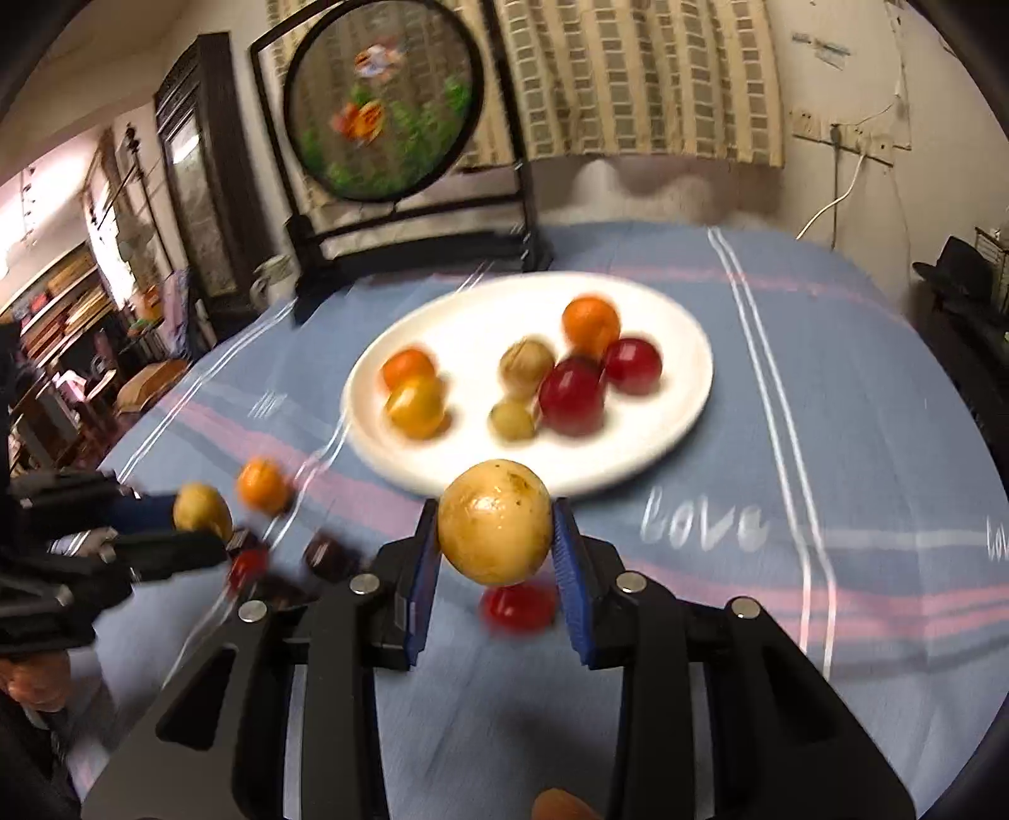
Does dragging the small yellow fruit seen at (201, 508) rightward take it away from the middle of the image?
no

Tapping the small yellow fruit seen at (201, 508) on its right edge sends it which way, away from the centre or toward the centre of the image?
away from the centre

